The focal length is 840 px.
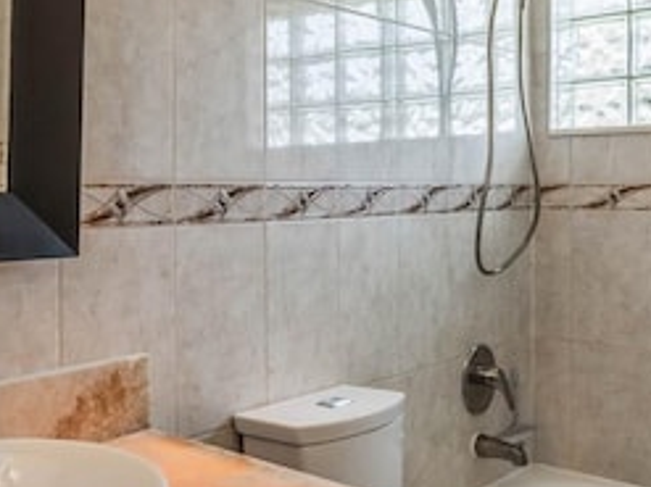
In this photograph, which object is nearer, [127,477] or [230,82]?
[127,477]

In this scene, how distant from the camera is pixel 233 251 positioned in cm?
164

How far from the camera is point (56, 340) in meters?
1.32

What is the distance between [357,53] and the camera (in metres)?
1.94

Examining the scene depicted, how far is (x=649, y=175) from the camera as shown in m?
2.51

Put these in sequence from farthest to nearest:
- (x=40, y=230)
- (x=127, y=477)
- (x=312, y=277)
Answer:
(x=312, y=277)
(x=40, y=230)
(x=127, y=477)

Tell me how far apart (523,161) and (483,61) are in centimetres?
38

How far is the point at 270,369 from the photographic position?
1.75m

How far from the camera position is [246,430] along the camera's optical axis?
1.64m

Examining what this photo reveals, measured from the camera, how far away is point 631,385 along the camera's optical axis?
258 centimetres

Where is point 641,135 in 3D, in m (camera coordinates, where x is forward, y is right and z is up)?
(2.51, 0.90, 0.32)

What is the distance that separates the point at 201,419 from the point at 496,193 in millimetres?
1284

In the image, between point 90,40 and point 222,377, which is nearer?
point 90,40

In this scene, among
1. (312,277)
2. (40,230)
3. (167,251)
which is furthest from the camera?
(312,277)

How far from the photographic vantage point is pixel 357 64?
1.94 m

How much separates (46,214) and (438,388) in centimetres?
134

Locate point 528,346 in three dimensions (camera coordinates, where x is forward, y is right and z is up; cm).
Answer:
(272, 62, -32)

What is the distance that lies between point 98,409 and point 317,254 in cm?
65

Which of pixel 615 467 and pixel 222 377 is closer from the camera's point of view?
pixel 222 377

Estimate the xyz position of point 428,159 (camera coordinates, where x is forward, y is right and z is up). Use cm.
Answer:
(222, 26, 23)

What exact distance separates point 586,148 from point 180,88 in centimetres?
153

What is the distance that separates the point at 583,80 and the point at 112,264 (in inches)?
70.7

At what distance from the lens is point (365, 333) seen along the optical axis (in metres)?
2.01
